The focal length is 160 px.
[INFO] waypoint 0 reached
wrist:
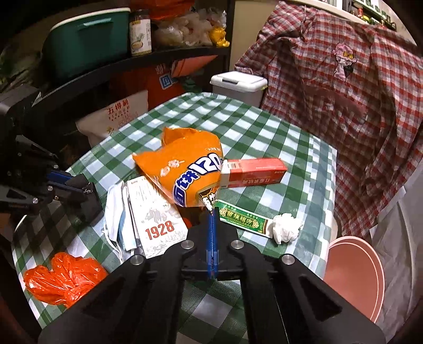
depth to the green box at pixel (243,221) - 201 millimetres
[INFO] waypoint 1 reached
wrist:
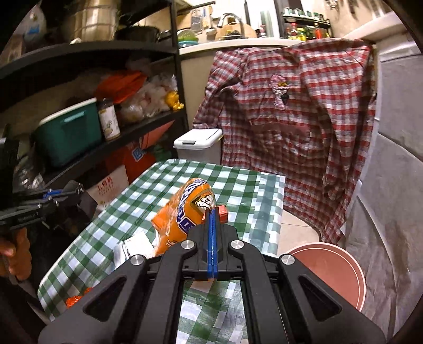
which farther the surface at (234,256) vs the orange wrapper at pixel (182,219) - The orange wrapper at pixel (182,219)
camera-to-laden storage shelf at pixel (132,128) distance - 589 millimetres
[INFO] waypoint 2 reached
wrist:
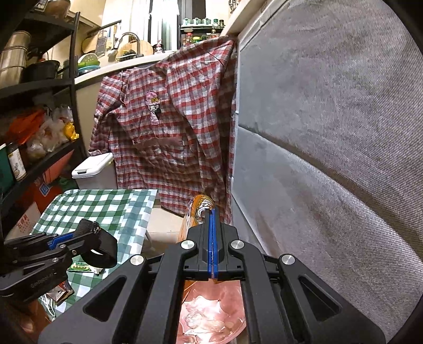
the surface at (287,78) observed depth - 157 millimetres
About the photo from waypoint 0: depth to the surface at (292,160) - 292 millimetres
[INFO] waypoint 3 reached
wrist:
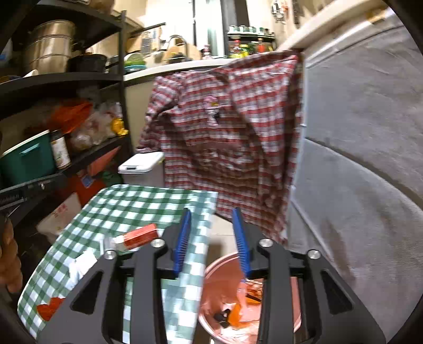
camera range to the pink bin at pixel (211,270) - 326 millimetres
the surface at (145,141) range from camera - 872 millimetres
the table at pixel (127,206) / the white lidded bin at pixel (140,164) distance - 307 millimetres
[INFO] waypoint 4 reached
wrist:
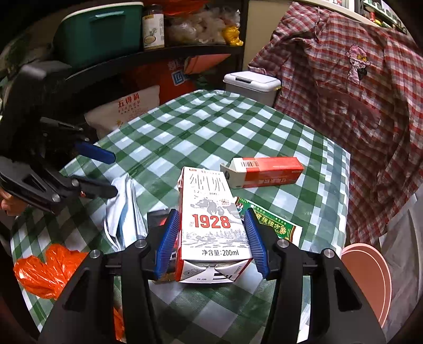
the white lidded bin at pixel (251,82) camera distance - 516 millimetres
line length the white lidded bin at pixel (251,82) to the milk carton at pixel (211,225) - 568 millimetres
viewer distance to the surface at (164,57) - 358 millimetres
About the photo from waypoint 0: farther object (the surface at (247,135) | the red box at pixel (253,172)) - The surface at (247,135)
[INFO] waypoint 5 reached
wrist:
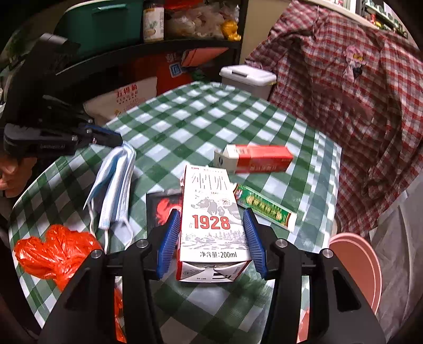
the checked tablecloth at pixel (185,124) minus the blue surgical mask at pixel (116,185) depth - 145 millimetres
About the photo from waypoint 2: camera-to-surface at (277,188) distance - 216 millimetres
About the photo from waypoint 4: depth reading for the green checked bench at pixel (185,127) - 317 millimetres
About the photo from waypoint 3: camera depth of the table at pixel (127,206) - 484 millimetres
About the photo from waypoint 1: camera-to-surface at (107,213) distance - 392 millimetres
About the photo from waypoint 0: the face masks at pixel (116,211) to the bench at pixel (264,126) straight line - 352 millimetres
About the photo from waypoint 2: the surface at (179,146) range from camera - 634 millimetres
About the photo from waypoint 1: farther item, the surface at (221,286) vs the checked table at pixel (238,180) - The checked table at pixel (238,180)
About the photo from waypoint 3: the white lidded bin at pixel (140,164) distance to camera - 741 millimetres
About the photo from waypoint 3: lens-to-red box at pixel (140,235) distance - 337 millimetres
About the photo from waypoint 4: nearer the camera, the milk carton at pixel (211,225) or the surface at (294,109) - The milk carton at pixel (211,225)
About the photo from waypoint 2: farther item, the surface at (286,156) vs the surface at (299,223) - The surface at (286,156)
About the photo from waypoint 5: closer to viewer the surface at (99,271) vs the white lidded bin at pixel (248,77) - The surface at (99,271)
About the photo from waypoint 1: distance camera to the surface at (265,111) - 678 millimetres
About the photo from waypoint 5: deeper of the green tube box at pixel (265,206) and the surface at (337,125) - The surface at (337,125)
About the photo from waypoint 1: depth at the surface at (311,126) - 507 millimetres
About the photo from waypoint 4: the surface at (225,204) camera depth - 129 millimetres
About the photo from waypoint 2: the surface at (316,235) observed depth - 128 millimetres
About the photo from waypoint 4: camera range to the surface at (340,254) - 146 millimetres
